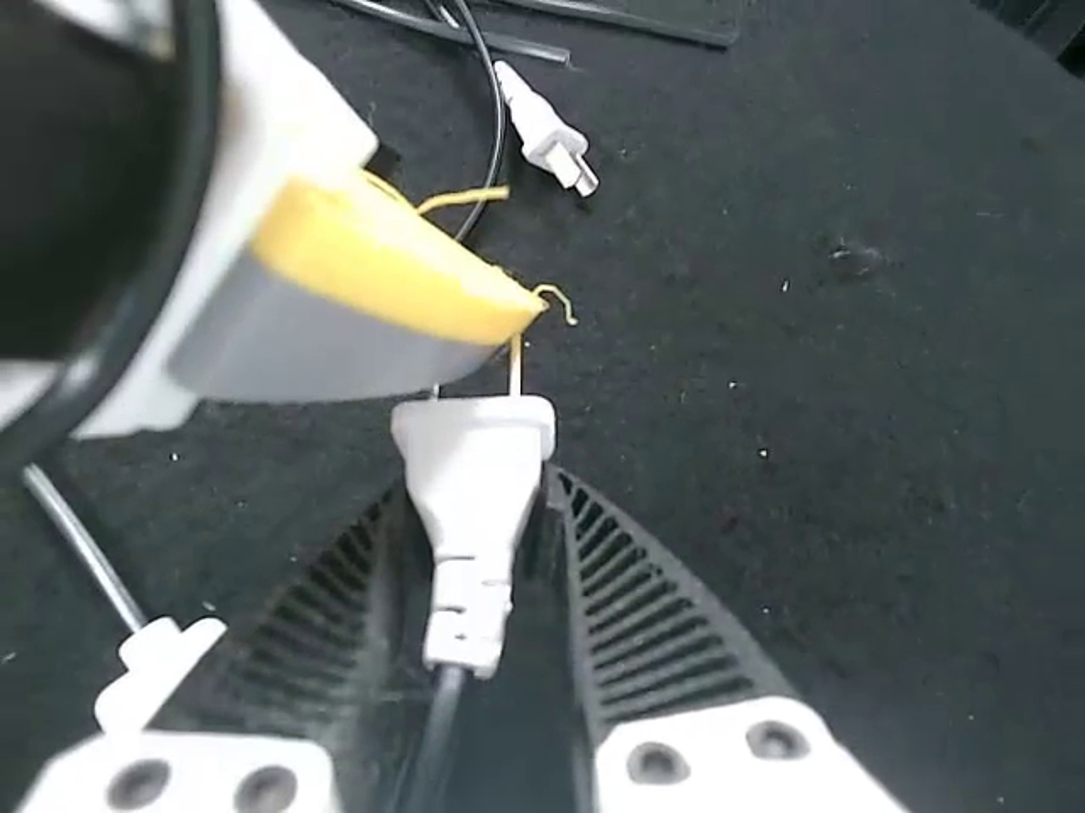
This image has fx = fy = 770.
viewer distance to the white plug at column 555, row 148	0.239m.
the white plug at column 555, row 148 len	0.043m.
